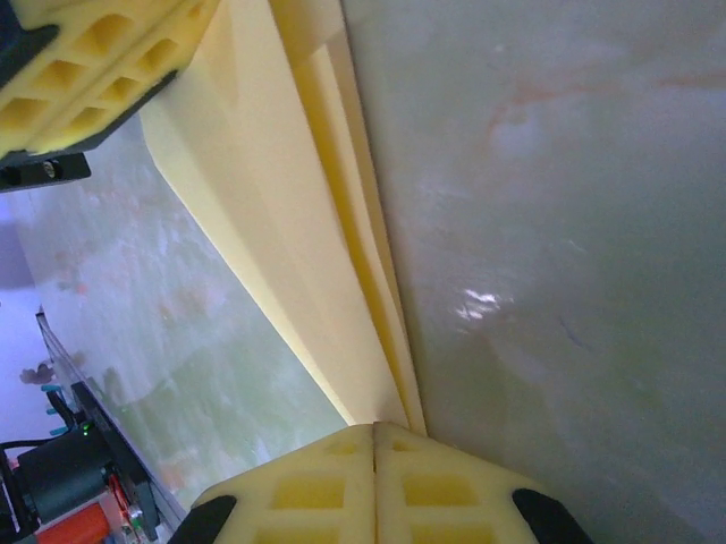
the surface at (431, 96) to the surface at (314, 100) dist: 25 millimetres.
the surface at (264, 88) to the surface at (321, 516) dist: 76 millimetres.
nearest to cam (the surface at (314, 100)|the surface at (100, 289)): The surface at (314, 100).
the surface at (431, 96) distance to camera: 64 millimetres.
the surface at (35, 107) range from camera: 81 millimetres.
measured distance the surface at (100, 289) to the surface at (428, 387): 248 millimetres.
